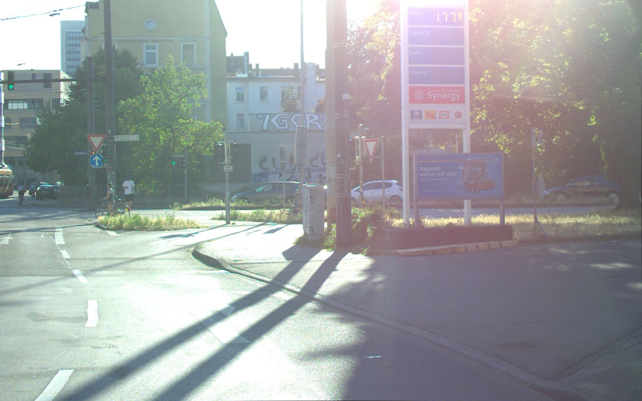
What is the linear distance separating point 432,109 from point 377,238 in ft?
20.6

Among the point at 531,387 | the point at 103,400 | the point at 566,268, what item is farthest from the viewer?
the point at 566,268

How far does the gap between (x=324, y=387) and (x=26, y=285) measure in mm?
10809

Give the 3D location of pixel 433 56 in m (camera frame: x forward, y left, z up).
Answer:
(29.49, -2.94, 3.57)

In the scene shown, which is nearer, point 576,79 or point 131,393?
point 131,393

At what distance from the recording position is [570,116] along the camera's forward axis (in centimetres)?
3422

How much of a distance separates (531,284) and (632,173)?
79.3ft

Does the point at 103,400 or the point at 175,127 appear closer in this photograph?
the point at 103,400

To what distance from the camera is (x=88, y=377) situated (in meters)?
9.31

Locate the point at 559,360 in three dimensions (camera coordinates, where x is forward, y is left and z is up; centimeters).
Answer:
(1006, -211, -143)

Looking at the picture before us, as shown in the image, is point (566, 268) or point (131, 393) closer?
point (131, 393)

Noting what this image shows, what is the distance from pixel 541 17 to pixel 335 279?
839 inches

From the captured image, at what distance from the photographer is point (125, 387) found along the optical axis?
8.84 m

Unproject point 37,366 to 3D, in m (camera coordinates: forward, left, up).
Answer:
(10.04, 2.46, -1.48)

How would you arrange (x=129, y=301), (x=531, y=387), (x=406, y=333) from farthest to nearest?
(x=129, y=301) > (x=406, y=333) > (x=531, y=387)

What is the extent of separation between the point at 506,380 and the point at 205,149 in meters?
68.2

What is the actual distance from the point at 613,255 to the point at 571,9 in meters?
20.4

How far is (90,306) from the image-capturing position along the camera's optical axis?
15.2 metres

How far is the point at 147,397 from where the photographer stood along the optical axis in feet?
27.8

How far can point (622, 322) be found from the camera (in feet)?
39.3

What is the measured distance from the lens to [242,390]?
889 cm

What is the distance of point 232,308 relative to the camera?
49.1 feet

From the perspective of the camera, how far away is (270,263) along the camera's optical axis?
22585 millimetres
